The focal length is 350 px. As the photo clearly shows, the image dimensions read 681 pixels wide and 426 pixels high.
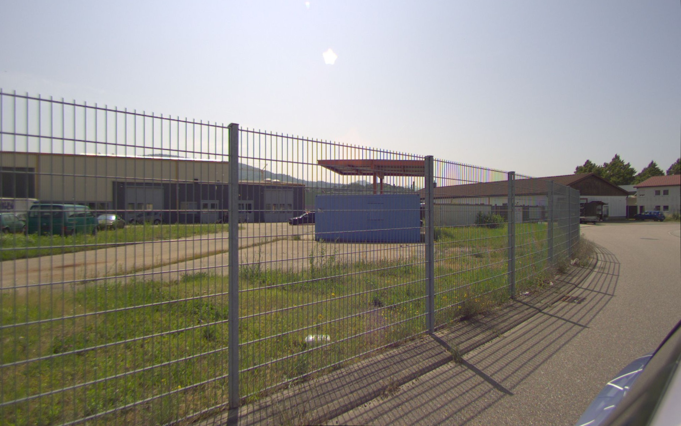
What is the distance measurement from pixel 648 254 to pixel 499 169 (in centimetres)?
1042

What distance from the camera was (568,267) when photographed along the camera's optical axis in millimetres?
8648

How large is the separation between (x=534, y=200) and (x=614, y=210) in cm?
6041

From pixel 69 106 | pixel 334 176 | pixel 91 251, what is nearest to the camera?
pixel 69 106

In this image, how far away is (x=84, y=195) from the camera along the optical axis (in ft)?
6.66

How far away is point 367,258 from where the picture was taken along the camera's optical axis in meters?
12.1

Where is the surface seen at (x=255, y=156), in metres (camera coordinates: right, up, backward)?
(-0.64, 0.40, -2.81)

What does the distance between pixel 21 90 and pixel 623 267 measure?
11923 mm

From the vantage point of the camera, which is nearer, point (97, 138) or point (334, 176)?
point (97, 138)

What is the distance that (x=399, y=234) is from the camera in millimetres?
19615

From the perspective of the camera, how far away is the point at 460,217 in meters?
31.2

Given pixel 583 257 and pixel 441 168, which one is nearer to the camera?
pixel 441 168

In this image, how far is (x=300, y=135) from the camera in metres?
3.01

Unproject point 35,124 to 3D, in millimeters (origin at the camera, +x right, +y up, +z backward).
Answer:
(-1647, 448, -1930)

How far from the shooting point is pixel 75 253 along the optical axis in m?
14.3

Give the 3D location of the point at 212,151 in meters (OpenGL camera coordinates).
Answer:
(-0.90, 0.40, -2.56)

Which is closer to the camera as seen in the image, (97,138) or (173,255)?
(97,138)

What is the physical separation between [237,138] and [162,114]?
516 mm

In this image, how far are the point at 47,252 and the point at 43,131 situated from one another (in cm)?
1541

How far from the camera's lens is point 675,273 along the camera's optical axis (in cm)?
828

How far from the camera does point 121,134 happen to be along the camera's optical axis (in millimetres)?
2194

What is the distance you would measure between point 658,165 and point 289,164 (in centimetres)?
10693

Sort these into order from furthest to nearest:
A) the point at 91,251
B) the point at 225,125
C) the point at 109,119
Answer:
the point at 91,251 → the point at 225,125 → the point at 109,119
